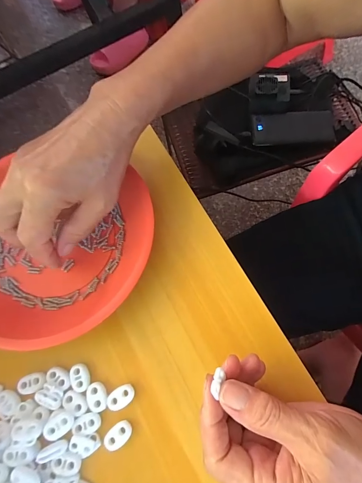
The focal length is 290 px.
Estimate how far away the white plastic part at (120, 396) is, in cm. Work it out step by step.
Opposite edges: (107, 407), (133, 387)
Real size ≈ 2.7 cm
Size in the image = √((133 − 107)² + (407 − 387)²) = 33 px
Distance = focal length × real size / size in the image = 290 × 2.7 / 33 = 23.7 cm
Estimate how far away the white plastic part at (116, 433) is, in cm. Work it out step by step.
Opposite edges: (105, 448), (130, 423)
Real size ≈ 2.8 cm
Size in the image = √((130 − 105)² + (448 − 423)²) = 35 px
Distance = focal length × real size / size in the image = 290 × 2.8 / 35 = 23.2 cm
